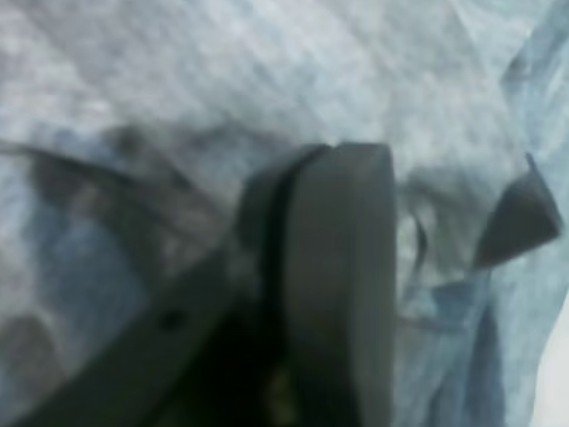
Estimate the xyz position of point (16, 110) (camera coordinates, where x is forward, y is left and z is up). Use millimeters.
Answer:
(145, 40, 16)

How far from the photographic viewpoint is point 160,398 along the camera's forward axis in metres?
0.077

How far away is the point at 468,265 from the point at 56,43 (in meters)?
0.072

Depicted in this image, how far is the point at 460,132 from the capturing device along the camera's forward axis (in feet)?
0.405

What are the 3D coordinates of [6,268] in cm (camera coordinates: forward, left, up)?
(16.7, 4.7, -1.0)

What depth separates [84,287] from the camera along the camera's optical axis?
158 millimetres

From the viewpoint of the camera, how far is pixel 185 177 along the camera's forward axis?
13.5 centimetres

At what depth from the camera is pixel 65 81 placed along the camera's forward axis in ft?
0.454

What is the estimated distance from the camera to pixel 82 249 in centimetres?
15.6

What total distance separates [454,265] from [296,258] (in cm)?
5.3

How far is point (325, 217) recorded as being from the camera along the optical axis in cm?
8.9

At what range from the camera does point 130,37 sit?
0.127 metres

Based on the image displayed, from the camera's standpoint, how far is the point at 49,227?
15.9 centimetres

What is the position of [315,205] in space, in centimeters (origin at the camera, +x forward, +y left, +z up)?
(9.0, -0.4, 0.1)
